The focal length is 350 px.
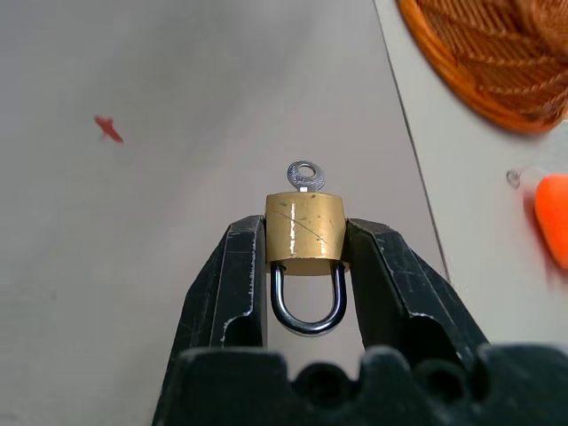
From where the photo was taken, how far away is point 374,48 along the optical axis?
0.302m

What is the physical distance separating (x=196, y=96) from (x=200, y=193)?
5.8 cm

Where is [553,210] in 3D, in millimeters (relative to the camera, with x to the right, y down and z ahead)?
(241, 0, 308)

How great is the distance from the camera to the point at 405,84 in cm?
30.5

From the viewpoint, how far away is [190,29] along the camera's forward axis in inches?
8.00

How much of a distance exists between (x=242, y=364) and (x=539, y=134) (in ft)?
1.582

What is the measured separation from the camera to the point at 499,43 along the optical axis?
0.322 meters

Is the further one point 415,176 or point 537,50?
point 537,50

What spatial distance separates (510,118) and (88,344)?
40.0 cm

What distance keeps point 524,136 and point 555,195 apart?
4.12 inches

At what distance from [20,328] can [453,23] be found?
1.270ft

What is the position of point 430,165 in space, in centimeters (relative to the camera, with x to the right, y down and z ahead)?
(12.1, -3.7, 28.4)

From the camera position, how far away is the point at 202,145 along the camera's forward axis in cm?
18.1

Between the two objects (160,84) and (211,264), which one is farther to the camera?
(160,84)

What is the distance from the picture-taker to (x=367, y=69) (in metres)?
0.287

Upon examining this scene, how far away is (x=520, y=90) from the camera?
33.9 cm

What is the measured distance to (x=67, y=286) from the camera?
130 mm

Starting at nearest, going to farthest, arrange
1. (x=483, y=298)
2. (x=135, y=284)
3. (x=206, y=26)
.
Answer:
(x=135, y=284) < (x=206, y=26) < (x=483, y=298)

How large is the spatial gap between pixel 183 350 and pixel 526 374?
0.055 metres

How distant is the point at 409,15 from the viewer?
0.331 metres

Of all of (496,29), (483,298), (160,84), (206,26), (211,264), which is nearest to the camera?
(211,264)

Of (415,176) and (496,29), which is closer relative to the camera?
(415,176)

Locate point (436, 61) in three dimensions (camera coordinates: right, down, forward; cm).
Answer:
(14.6, -14.1, 32.9)
